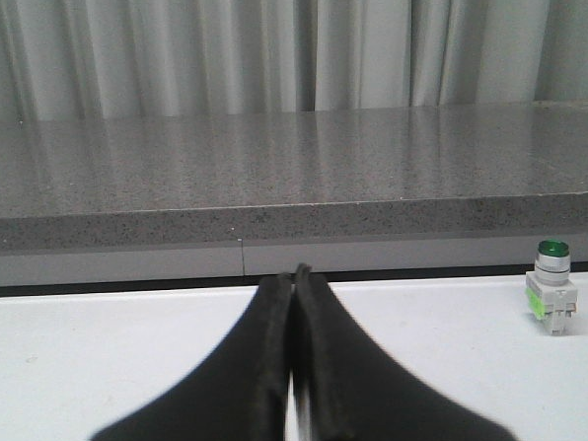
Point [583, 52] and point [120, 401]: which one is nearer to the camera? Answer: point [120, 401]
I'm trying to tell which is farther from the camera, point [587, 93] or point [193, 333]. Answer: point [587, 93]
Along the viewing direction, how far away is point [417, 355]? In inches, please. Round it. Answer: 17
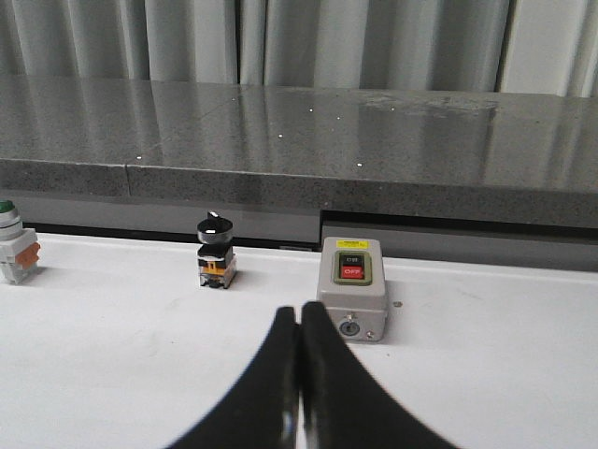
Point [214, 51] and point [39, 359]: which one is nearer to the camera? Answer: point [39, 359]
I'm trying to tell which is farther from the camera, point [428, 94] or point [306, 224]. Answer: point [428, 94]
Along the viewing direction, how far away is point [435, 387]? In inches, please. Round it. Answer: 14
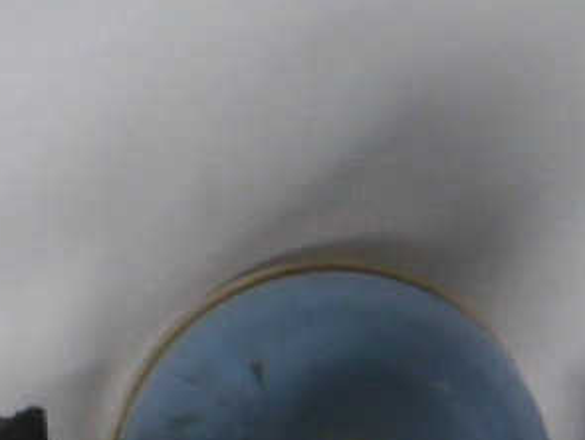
Along the viewing direction, how far away is point [260, 381]? In inches, please. Round it. Answer: 4
